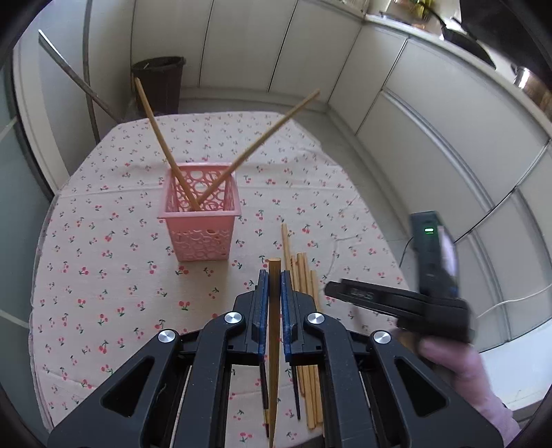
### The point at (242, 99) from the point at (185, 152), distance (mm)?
Approx. 943 millimeters.

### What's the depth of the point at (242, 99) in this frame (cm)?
Approx. 108.2 centimeters.

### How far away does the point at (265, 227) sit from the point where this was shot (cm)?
Approx. 31.8 centimeters.

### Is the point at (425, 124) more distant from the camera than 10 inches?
Yes.

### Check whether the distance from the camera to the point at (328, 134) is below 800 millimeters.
No.

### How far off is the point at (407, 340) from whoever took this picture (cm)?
Approx. 12.2 centimeters.

